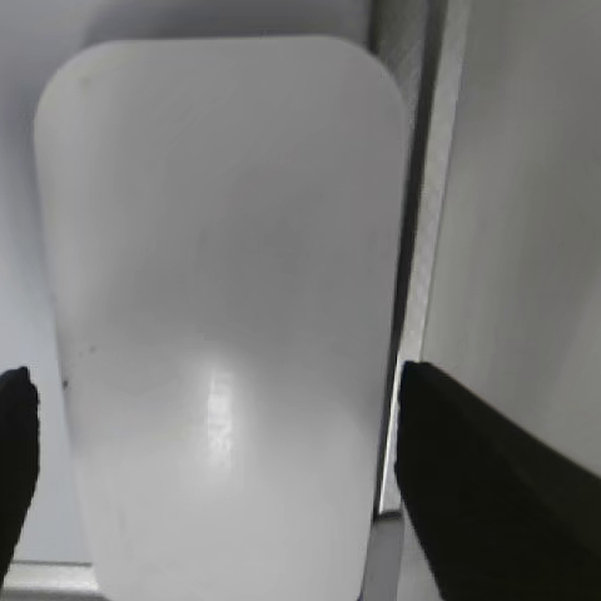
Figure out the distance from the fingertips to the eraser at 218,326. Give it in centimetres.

Around 2.0 centimetres

